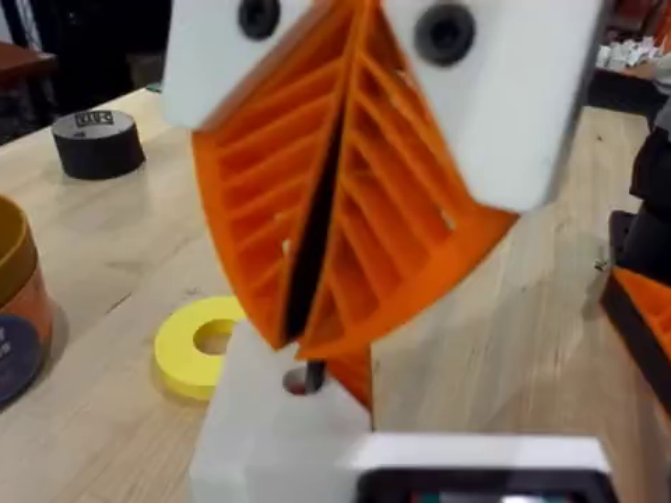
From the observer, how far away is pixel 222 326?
390 millimetres

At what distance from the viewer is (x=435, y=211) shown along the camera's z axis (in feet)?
0.402

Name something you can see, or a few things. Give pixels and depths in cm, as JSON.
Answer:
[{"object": "white holder", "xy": [280, 440], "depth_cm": 11.0}, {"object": "black tape roll", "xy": [101, 140], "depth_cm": 56.7}]

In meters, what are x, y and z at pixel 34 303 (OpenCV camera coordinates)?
(-0.189, 0.033, 0.334)

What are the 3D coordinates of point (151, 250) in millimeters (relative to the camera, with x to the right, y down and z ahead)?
(-168, -1, 480)

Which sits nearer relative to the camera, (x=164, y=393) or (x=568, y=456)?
(x=568, y=456)

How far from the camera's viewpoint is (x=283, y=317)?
145 mm

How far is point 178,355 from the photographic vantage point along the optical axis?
35.7 cm

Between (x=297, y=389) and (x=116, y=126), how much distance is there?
0.539 meters

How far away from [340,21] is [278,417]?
3.72 inches

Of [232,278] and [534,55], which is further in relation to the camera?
[232,278]

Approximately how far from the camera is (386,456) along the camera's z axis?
3.88 inches

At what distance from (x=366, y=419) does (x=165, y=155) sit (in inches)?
22.94

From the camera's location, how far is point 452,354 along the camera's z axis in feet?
1.259

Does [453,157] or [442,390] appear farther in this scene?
[442,390]

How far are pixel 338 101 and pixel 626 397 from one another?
0.341 m

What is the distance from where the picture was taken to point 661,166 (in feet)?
1.224

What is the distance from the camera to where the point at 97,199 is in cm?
55.1
